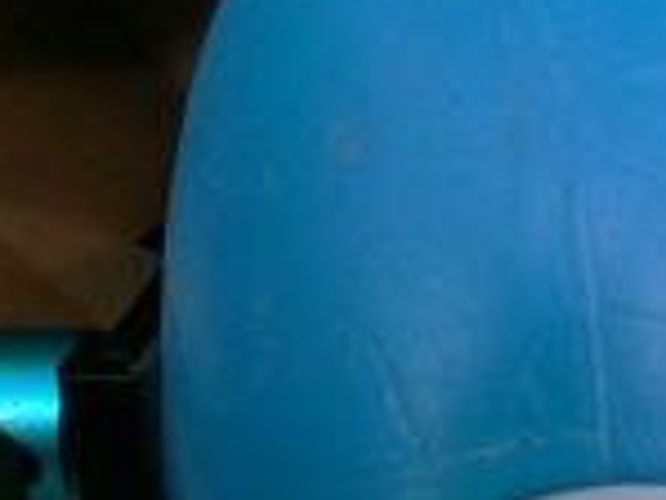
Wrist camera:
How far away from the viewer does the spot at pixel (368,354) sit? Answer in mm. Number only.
70
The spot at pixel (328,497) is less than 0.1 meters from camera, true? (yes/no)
Yes
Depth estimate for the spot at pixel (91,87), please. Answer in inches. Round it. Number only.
8
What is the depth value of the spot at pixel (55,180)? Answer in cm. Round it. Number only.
16
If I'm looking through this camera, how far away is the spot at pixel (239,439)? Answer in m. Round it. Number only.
0.07
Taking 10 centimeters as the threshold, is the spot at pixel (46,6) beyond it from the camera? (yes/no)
Yes
